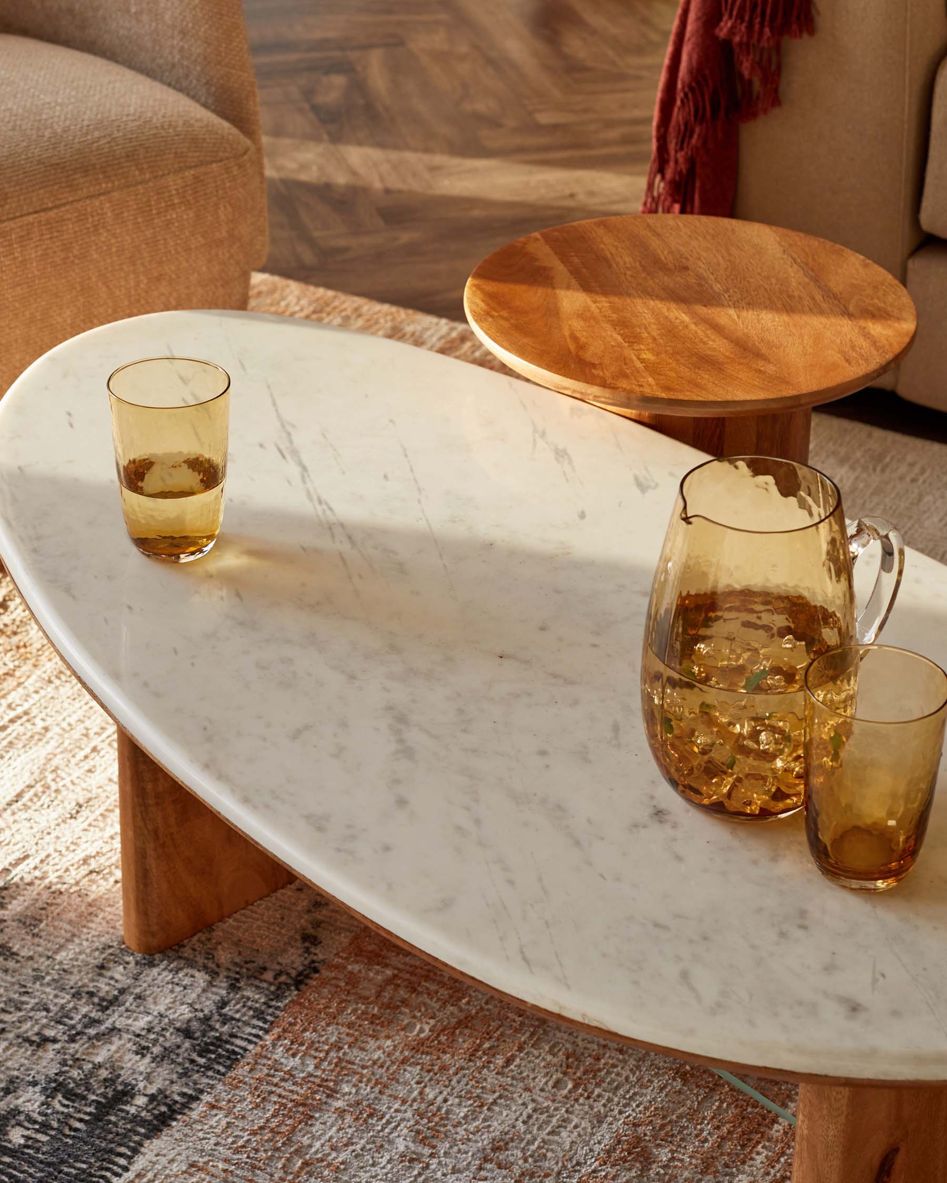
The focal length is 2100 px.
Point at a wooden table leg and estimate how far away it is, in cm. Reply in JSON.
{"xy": [180, 857], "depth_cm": 176.0}
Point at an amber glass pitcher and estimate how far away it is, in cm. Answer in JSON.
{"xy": [752, 626], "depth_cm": 132.2}
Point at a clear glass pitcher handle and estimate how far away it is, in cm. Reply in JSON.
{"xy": [886, 573], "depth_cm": 139.4}
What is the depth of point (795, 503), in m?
1.329
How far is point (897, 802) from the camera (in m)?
1.241
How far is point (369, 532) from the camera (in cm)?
158.5
